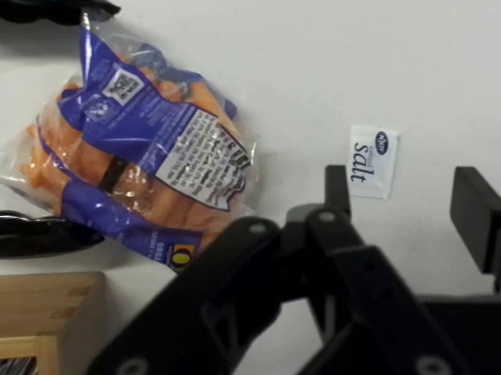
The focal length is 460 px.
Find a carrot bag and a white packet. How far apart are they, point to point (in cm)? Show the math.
Carrot bag: at (130, 158), depth: about 18.4 cm
White packet: at (374, 140), depth: about 24.0 cm
Offset across the image: about 10.6 cm
Depth offset = 24.0 - 18.4 = 5.6 cm
Straight-line distance = sqrt(offset across the image^2 + depth offset^2) = sqrt(10.6^2 + 5.6^2) = 12.0 cm
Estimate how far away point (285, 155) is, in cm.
23.3
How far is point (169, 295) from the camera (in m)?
0.09
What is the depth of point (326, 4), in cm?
22.5
